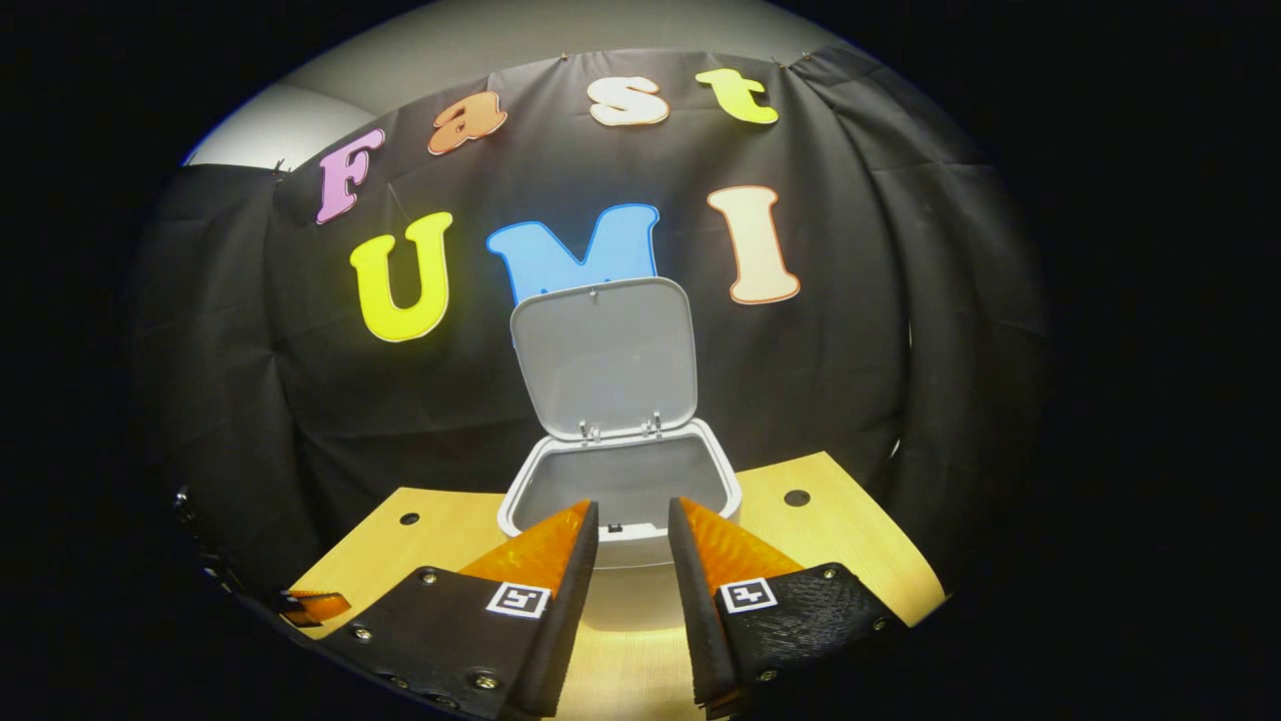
Give me the depth of the lid. about 33.4 cm
Grasp planning: width of the lid? about 19.4 cm
